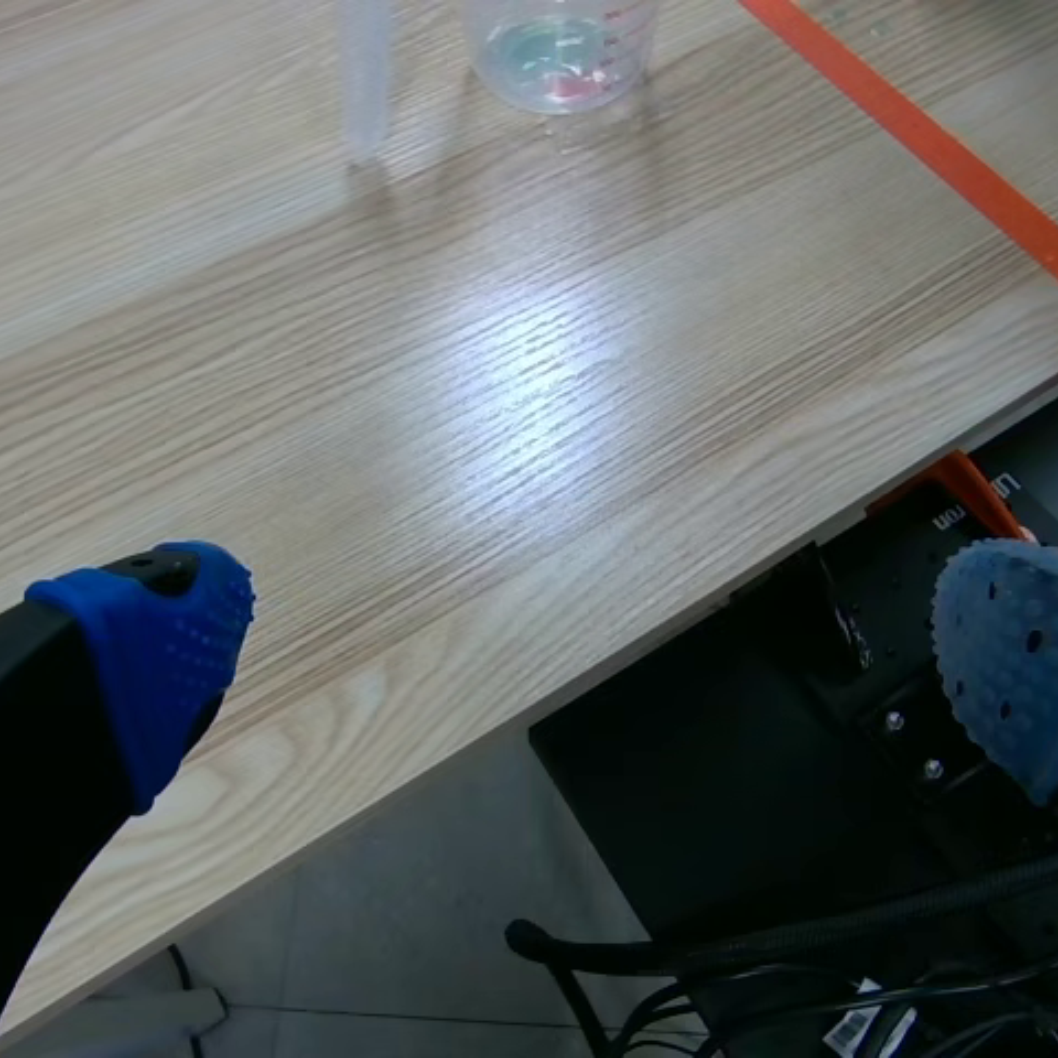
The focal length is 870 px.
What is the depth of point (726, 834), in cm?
45.8
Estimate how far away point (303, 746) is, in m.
0.247
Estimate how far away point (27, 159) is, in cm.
34.3
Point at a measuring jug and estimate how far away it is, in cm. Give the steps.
Position in the image: (554, 56)
Endpoints: (472, 57), (646, 57)
Apparent size = 646 − 472 = 174 px
True size ≈ 6.9 cm
Distance from the camera = focal length × true size / apparent size = 870 × 6.9 / 174 = 34.5 cm
